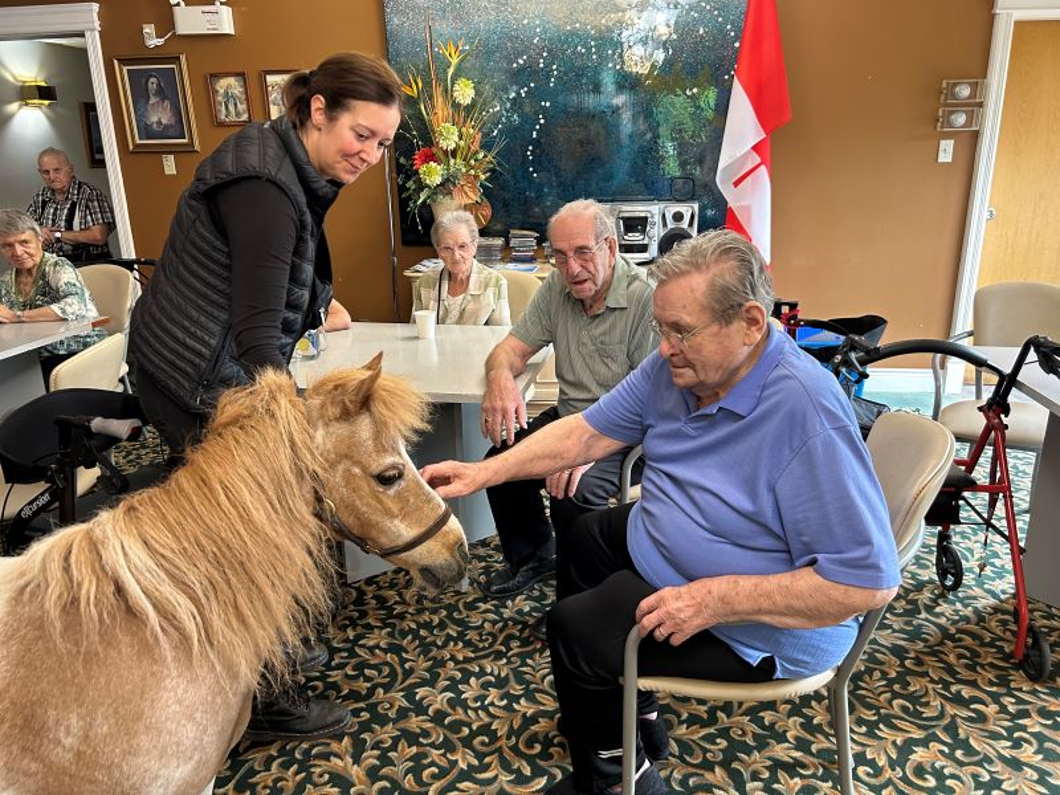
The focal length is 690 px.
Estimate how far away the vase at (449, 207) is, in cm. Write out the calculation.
Edge pixels: (433, 217), (462, 205)
Physical size ≈ 19.2 cm
Size in pixels = √((462 − 433)² + (217 − 205)²) = 31 px
Distance from the camera = focal length × physical size / size in pixels = 690 × 19.2 / 31 = 427.4 cm
